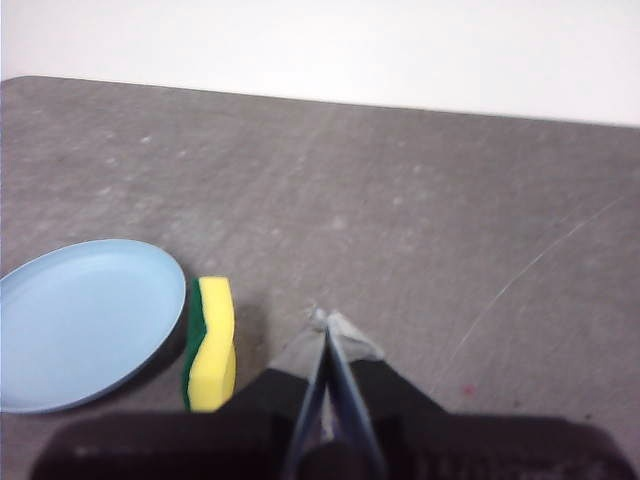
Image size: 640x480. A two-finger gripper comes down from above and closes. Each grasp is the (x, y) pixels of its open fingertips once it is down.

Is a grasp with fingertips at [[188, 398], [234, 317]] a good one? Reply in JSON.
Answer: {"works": false, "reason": "too_narrow"}

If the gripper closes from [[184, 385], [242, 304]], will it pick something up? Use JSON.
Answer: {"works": false, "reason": "slips"}

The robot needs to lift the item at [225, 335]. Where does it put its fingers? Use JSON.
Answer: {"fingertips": [[176, 354], [251, 341]]}

